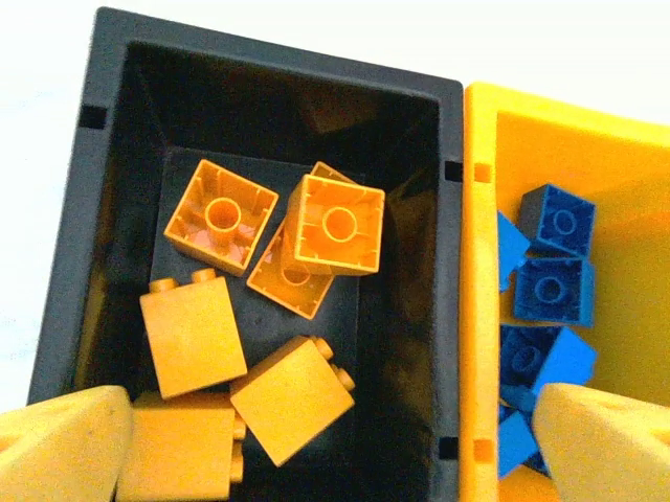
<question>find the forward offset of the blue brick @ column 513, row 245 from the fingertips along the tool axis
A rough figure will do.</question>
<answer>10 centimetres.</answer>
<question>Please check if the fingers are aligned to the blue brick @ column 513, row 245 within 3.7 centimetres. (yes/no)</question>
<answer>No.</answer>
<question>How far ahead of the fingertips is the blue lego @ column 557, row 219, measured along the gripper's pointing direction? A rough figure will do.</question>
<answer>13 centimetres.</answer>
<question>Need the left-right offset of the blue lego @ column 557, row 219 wrt the fingertips. A rough figure will do.</question>
<answer>12 centimetres right.</answer>
